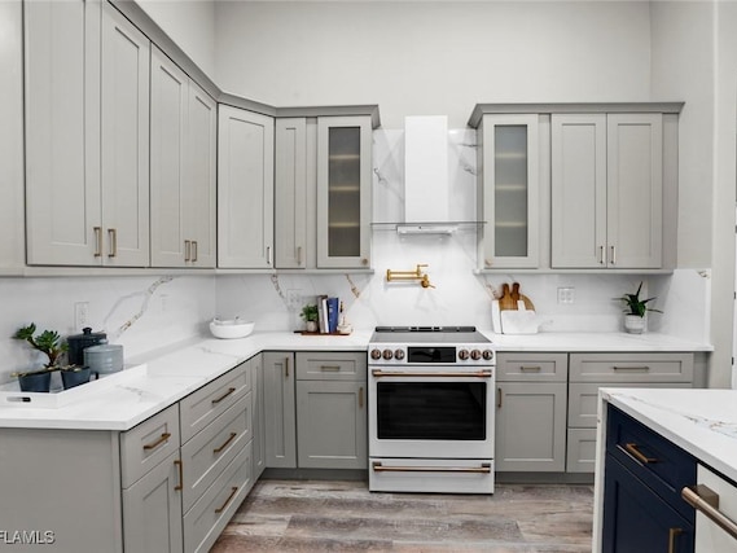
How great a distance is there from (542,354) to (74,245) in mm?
2492

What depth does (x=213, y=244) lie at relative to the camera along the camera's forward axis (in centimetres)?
270

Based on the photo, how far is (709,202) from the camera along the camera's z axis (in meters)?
2.60

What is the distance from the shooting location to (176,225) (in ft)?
7.45

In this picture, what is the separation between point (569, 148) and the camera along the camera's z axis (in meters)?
2.93

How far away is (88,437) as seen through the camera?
1417 millimetres

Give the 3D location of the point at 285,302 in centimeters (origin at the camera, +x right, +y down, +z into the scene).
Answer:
(-65, 20, 340)

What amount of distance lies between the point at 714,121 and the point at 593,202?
0.79 metres

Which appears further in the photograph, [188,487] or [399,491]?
[399,491]

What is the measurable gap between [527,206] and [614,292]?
103 cm

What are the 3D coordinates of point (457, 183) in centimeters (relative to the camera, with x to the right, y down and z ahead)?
(69, -71, 327)

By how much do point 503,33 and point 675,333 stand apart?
8.42 feet

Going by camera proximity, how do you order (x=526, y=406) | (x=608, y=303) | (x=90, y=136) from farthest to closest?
(x=608, y=303) > (x=526, y=406) > (x=90, y=136)

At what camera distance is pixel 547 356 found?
2.68 m

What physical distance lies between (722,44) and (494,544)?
3182mm

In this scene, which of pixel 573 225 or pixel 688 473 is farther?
pixel 573 225

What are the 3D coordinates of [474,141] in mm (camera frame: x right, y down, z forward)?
(814, -1030, 3265)

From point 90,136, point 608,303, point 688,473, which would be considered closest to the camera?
point 688,473

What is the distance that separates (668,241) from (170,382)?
3179mm

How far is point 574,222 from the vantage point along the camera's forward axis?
9.66ft

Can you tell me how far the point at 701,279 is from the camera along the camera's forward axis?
2670mm

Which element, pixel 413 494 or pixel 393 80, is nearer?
pixel 413 494

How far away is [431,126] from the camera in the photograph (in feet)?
9.72
